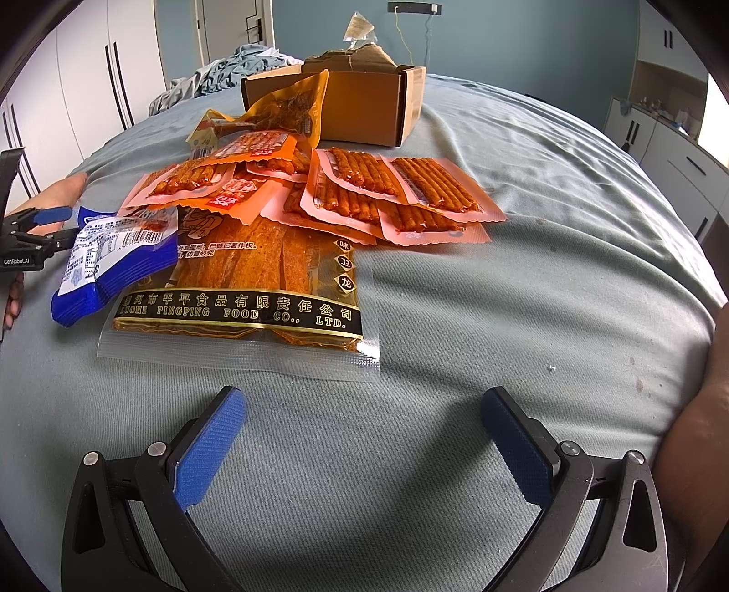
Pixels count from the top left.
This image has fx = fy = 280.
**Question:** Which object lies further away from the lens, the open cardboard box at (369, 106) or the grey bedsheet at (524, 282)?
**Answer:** open cardboard box

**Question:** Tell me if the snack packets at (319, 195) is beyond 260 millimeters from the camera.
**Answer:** no

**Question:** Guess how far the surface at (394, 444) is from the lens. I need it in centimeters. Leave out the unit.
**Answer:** 11.3

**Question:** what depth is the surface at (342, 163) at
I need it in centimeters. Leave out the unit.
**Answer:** 20.2

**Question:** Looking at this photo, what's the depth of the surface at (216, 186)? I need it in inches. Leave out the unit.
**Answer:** 6.3

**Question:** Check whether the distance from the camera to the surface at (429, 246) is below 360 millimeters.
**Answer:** yes

